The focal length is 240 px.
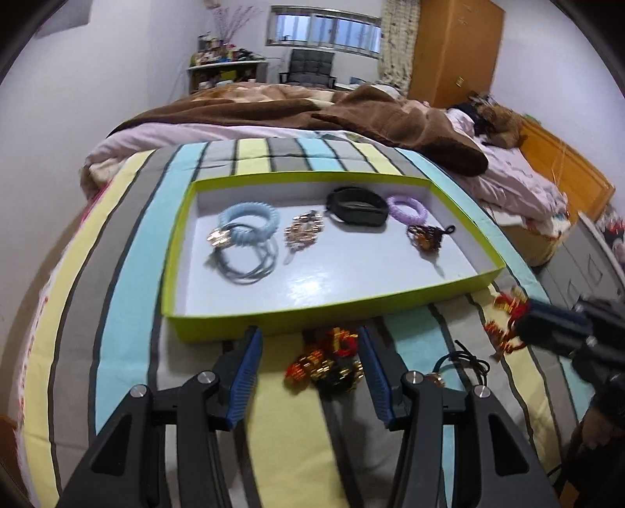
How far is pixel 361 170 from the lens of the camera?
326 mm

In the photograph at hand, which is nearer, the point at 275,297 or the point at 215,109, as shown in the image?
the point at 275,297

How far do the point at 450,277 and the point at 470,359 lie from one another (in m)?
0.08

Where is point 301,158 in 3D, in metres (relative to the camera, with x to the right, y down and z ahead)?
(-0.010, -0.160, 0.324)

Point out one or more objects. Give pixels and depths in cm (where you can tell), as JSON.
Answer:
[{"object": "black band", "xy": [358, 211]}, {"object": "cluttered shelf", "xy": [226, 65]}, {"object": "wooden wardrobe", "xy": [457, 51]}, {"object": "brown blanket", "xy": [390, 113], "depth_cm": 59.6}, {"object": "charm", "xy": [461, 363], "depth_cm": 14.3}, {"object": "chair", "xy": [310, 68], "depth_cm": 179.0}]

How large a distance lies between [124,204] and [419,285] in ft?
1.09

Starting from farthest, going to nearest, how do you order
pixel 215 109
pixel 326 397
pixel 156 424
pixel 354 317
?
pixel 215 109, pixel 354 317, pixel 326 397, pixel 156 424

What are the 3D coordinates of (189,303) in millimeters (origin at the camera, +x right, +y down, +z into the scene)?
(-83, 24, 152)

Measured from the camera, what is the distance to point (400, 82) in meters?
1.77

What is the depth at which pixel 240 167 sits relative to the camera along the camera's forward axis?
0.29 meters

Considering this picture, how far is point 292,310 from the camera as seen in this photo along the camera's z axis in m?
0.12

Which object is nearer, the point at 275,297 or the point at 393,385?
the point at 393,385

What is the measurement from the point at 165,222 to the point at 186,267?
7.9cm

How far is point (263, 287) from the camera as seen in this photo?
16.9cm

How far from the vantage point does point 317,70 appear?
5.925ft

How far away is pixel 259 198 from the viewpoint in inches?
9.13

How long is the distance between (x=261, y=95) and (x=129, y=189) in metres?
0.89

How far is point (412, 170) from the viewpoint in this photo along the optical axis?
0.36m
